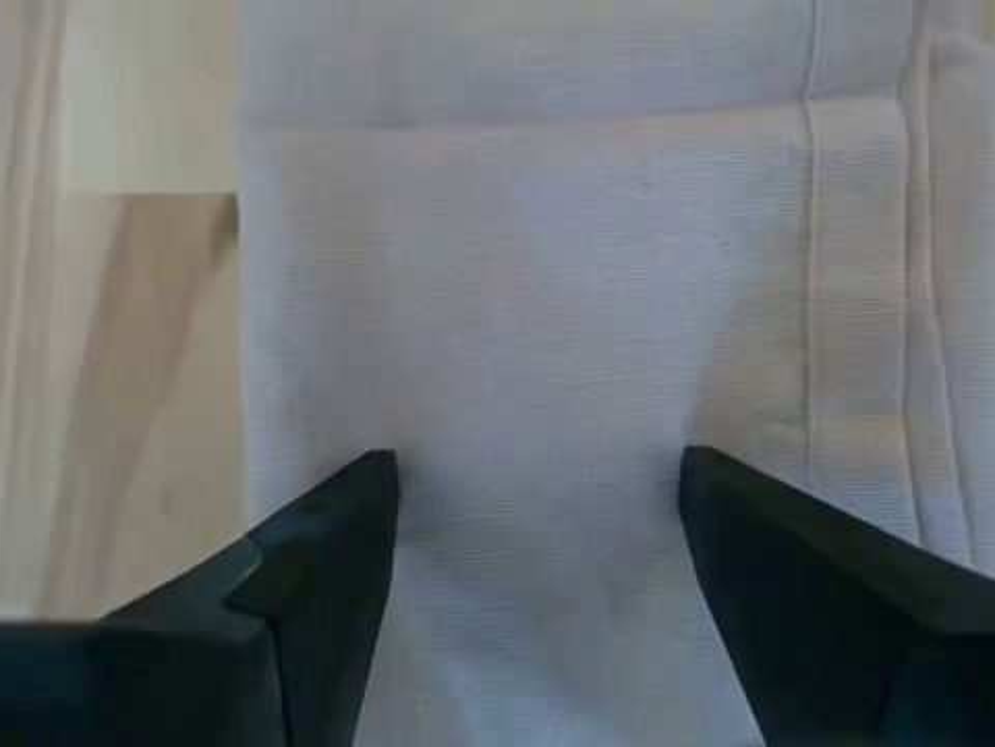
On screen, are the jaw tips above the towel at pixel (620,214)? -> No.
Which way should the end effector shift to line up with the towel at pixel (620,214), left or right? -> Right, that's it.
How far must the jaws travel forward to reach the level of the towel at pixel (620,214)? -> 20 millimetres forward.
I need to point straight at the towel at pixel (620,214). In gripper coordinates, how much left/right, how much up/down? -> Go 13 millimetres right and 41 millimetres up.
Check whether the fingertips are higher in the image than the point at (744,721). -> Yes.
